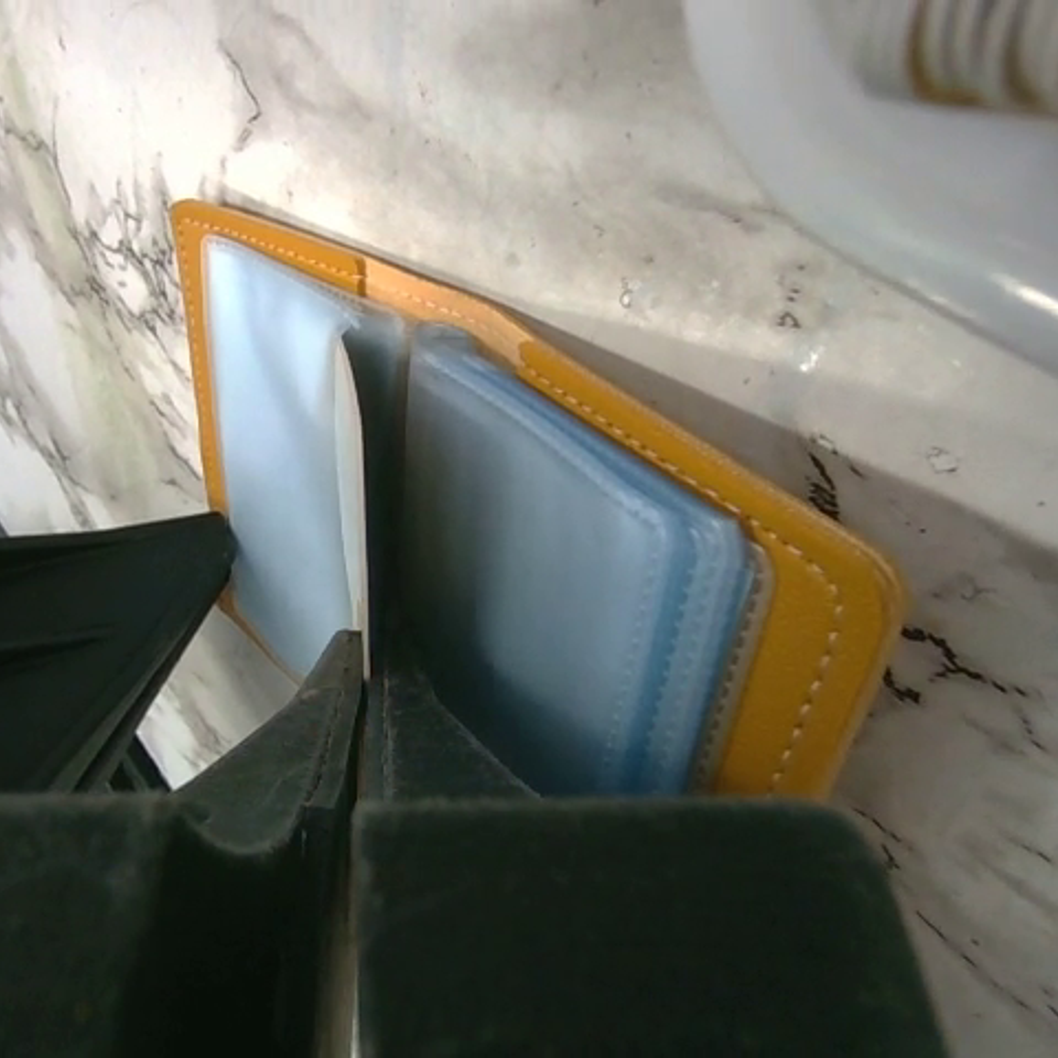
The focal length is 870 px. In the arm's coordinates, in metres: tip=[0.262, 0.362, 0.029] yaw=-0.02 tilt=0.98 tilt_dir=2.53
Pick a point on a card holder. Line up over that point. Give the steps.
Card holder: pixel (818, 638)
Going straight down, the gripper lands at: (444, 620)
Gap right in the image ≈ 0.071 m
Gap up in the image ≈ 0.030 m (measured in the arm's xy plane; from this camera angle, the point appears below the landing spot)
Image right, in the arm's axes = (cos(yaw), sin(yaw)) = (cos(-0.02), sin(-0.02)) = (1.000, -0.020)
Image up, in the arm's axes = (-sin(yaw), cos(yaw)) = (0.020, 1.000)
Move = gap right × image right + gap up × image up = 0.071 × (1.000, -0.020) + 0.030 × (0.020, 1.000) = (0.072, 0.029) m
Goal = tip + move = (0.262, 0.362) + (0.072, 0.029) = (0.334, 0.391) m
Distance to move = √(0.072² + 0.029²) = 0.078 m
Lined up to begin with (within 0.02 m)? 0.078 ≥ 0.02, so no
